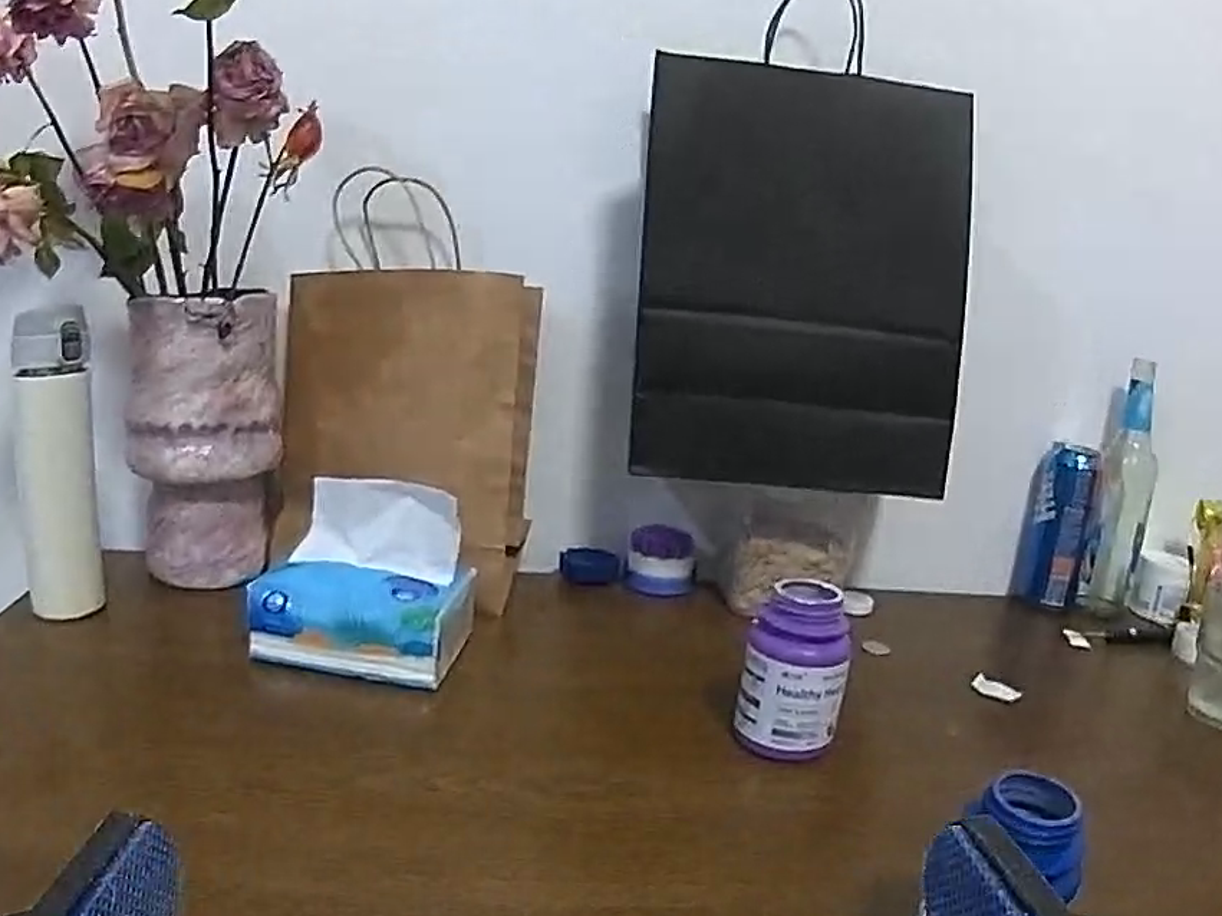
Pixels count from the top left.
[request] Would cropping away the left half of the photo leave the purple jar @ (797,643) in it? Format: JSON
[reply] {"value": "yes"}
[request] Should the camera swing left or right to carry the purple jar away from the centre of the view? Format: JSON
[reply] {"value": "left"}
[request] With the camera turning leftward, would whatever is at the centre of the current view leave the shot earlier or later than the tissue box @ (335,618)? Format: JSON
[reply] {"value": "earlier"}
